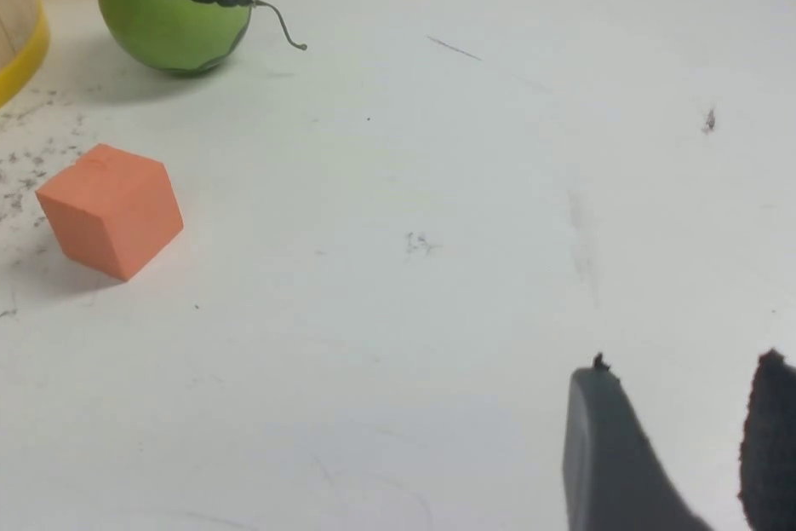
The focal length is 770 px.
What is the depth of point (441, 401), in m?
0.258
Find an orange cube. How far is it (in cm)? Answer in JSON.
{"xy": [110, 205], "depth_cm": 29.2}
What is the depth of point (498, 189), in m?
0.332
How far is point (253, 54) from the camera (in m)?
0.431
